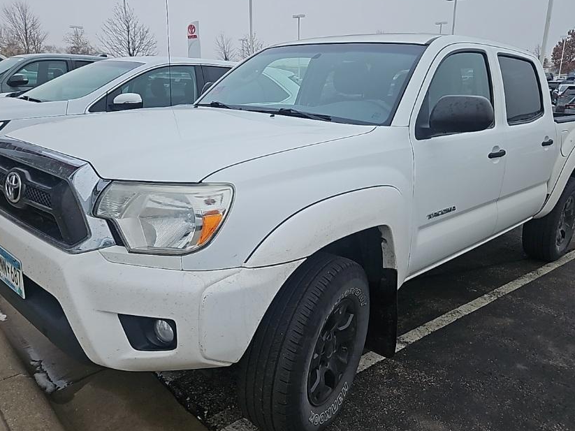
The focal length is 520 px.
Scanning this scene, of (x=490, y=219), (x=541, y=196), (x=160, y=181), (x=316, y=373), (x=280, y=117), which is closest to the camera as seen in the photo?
(x=160, y=181)

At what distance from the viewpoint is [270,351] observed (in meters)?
2.05

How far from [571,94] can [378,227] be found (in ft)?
57.5

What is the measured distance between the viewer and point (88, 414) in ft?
8.55

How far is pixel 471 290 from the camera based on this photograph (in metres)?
4.20

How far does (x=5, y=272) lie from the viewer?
94.5 inches

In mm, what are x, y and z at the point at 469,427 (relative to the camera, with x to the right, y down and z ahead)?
(889, 1035, 2513)

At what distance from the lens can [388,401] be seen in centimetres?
272

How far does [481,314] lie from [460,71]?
5.72ft

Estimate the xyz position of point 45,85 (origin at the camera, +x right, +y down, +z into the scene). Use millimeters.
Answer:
(-2706, -1453, 5925)

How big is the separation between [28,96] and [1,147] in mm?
3556

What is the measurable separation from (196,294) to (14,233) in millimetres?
983

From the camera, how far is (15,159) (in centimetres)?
236

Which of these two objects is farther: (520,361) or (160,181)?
(520,361)

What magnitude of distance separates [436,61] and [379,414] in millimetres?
1961

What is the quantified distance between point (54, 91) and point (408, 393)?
485 centimetres

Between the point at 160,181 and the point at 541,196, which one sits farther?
the point at 541,196

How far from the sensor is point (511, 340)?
3.37 meters

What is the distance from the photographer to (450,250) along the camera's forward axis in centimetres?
319

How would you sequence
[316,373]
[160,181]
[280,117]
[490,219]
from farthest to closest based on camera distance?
[490,219]
[280,117]
[316,373]
[160,181]

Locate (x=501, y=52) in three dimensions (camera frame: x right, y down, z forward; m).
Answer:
(1.54, -1.18, 3.69)

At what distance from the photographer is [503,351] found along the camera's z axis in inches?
127
